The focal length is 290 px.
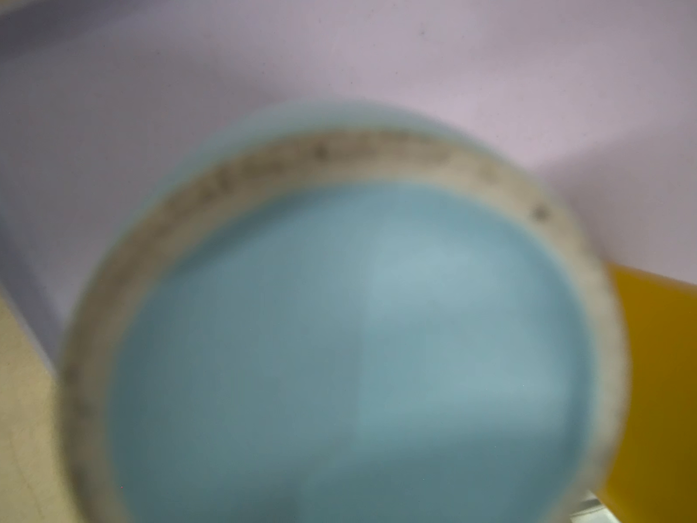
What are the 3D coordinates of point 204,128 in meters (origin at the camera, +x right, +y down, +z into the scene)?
(-0.057, -0.049, 0.109)

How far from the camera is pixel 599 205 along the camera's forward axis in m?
0.14

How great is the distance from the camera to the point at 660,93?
0.437ft

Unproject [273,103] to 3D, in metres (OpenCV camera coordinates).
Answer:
(-0.030, -0.058, 0.111)

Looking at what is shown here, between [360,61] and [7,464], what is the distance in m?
0.24

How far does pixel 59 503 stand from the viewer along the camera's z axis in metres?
0.15

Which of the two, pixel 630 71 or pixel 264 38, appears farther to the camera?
pixel 630 71

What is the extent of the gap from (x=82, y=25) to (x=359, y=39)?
0.10m

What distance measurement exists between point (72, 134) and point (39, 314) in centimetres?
7.0

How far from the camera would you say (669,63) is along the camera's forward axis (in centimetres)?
13.1

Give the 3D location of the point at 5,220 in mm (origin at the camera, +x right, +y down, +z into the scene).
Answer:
(-136, -15, 104)

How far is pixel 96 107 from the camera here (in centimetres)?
10.1

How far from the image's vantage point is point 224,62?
105 millimetres

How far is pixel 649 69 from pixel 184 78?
0.19 meters

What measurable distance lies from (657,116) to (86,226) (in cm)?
24.5

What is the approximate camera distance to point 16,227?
106mm

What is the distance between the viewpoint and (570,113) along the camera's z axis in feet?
0.42

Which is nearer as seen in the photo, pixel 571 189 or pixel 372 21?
pixel 372 21

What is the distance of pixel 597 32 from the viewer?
0.12 metres

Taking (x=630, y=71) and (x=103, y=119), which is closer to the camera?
(x=103, y=119)

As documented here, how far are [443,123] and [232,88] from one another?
0.278ft
